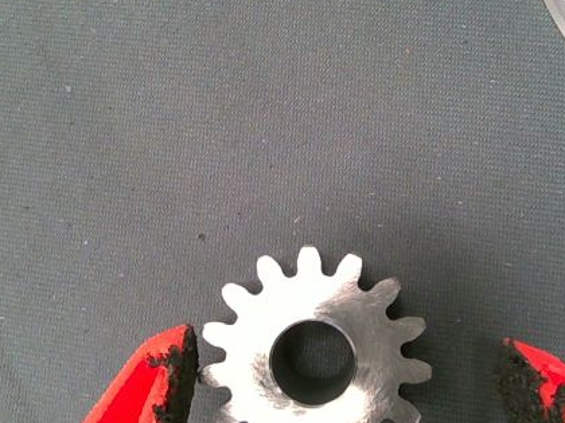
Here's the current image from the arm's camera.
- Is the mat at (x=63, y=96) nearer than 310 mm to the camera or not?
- Yes
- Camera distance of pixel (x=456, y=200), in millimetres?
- ~116 mm
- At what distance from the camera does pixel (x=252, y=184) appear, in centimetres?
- ~12.1 cm
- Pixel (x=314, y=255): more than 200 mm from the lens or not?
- No
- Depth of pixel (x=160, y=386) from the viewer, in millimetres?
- ~78 mm
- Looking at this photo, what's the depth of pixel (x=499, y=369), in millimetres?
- ~102 mm
